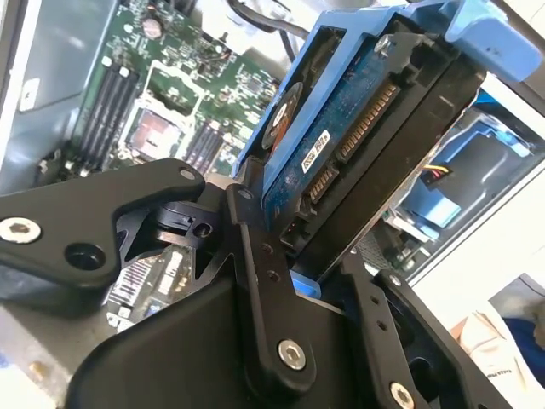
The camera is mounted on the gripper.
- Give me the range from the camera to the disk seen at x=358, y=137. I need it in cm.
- 9.4 centimetres.
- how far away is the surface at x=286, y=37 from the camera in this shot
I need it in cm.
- That's 37.1 centimetres.
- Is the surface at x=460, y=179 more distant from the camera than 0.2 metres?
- yes
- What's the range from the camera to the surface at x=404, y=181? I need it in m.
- Close to 0.092 metres.
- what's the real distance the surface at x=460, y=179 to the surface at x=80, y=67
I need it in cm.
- Roughly 42.7 centimetres in a straight line.
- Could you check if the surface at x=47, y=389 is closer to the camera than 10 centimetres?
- yes
